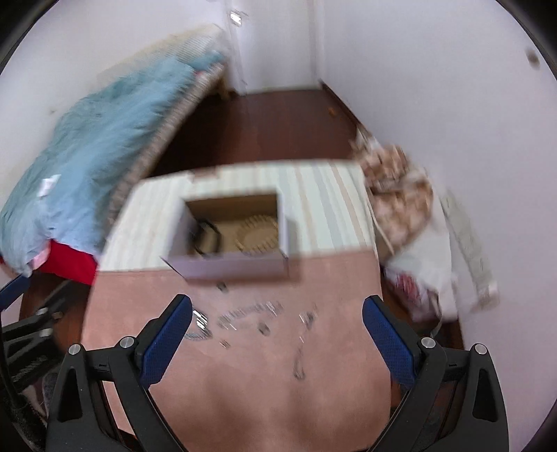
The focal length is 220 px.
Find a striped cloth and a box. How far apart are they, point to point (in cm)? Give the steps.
Striped cloth: pixel (326, 201), depth ≈ 41.3 cm
Box: pixel (227, 214), depth ≈ 38.5 cm
Gap across the image ≈ 19.0 cm
Depth gap = 41.3 − 38.5 = 2.8 cm
Total distance = √(gap across the image² + depth gap²) = √(19.0² + 2.8²) = 19.2 cm
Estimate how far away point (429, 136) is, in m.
0.637
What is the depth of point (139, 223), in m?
0.428
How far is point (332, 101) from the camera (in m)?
1.741
